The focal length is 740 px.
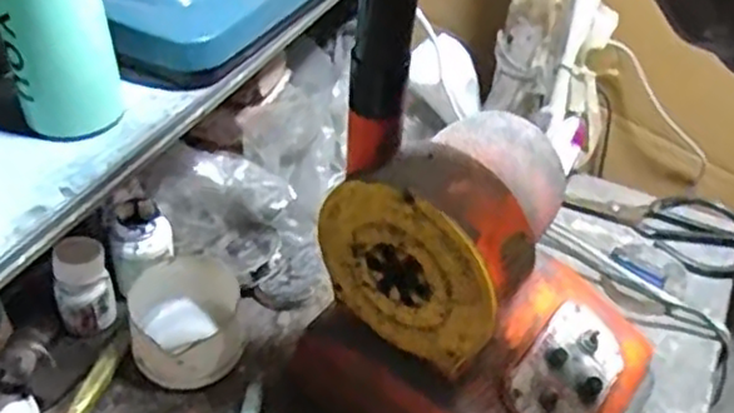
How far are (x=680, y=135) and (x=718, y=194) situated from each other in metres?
0.08

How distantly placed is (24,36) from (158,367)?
0.826ft

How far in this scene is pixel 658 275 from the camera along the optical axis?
0.67 m

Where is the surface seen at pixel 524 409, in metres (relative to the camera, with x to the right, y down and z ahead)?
(0.106, 0.137, 0.501)

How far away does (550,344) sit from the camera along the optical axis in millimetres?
533

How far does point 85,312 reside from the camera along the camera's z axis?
594mm

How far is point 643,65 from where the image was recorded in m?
0.75

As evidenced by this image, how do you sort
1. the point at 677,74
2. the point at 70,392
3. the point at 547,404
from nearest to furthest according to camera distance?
the point at 547,404 < the point at 70,392 < the point at 677,74

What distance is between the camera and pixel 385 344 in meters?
0.52

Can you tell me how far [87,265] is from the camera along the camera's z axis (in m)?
0.57

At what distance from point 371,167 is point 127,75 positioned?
20.8 cm

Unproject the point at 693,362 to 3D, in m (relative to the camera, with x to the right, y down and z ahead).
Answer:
(0.279, 0.133, 0.635)

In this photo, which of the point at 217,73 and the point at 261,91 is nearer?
the point at 217,73

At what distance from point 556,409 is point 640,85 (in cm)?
40.9

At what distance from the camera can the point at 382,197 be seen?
17.48 inches

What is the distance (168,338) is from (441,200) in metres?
0.32

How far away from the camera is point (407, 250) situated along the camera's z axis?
453 millimetres

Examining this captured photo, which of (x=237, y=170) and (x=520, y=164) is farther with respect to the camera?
(x=237, y=170)

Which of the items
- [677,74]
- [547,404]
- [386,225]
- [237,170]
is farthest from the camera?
[677,74]

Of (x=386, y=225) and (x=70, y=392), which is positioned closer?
(x=386, y=225)

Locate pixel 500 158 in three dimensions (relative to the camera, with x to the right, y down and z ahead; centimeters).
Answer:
(8.7, -3.1, 48.2)

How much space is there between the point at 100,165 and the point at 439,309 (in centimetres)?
24.0

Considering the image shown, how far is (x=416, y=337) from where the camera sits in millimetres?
487
